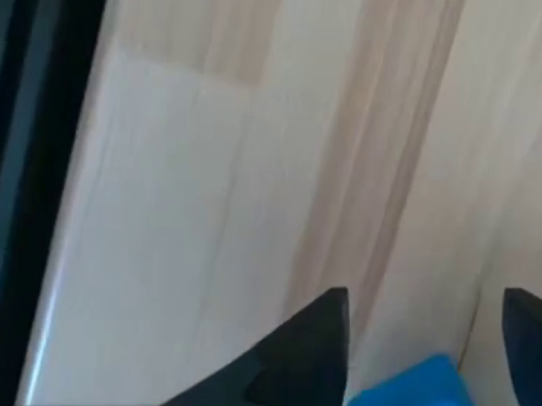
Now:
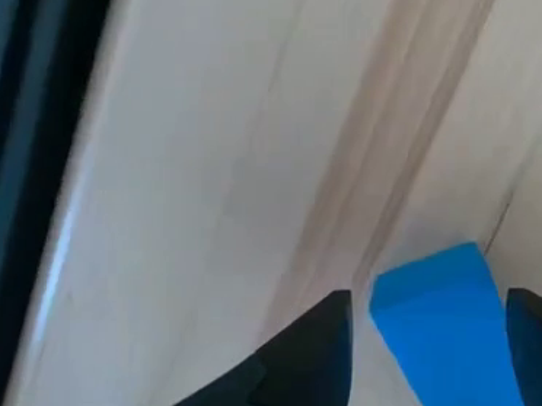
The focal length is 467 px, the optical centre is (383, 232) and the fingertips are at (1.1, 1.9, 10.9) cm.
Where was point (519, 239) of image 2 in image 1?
[493, 343]
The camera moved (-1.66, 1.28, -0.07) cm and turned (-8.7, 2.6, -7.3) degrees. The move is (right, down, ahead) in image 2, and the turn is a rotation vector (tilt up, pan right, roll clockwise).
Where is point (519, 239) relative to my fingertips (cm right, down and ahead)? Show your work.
Match in image 1: (493, 343)
Lens distortion: small
Without the rotation = (493, 343) rotated by (8.7, -2.6, 7.3) degrees = (458, 281)
Shift in x = 458 - 519 = -61 px
Pixels from centre = 458 - 383 = 75 px
Depth = (focal length × move right - pixels from centre × move ahead) / shift = (467 × (-1.66) - 75 × (-0.07)) / (-61) = (-775.22 - (-5.25)) / (-61) = -769.97 / (-61) = 12.6 cm
Right of the camera = (x - centre x) × depth / focal length = (519 - 383) × 12.6 / 467 = 3.7 cm
Down from the camera = (y - centre y) × depth / focal length = (239 - 232) × 12.6 / 467 = 0.2 cm
From the fingertips = (right, down, depth) - fingertips = (3.7, 0.2, 12.6) - (1.1, 1.9, 10.9) = (2.6, -1.7, 1.7) cm
Is that point where the fingertips would close? no
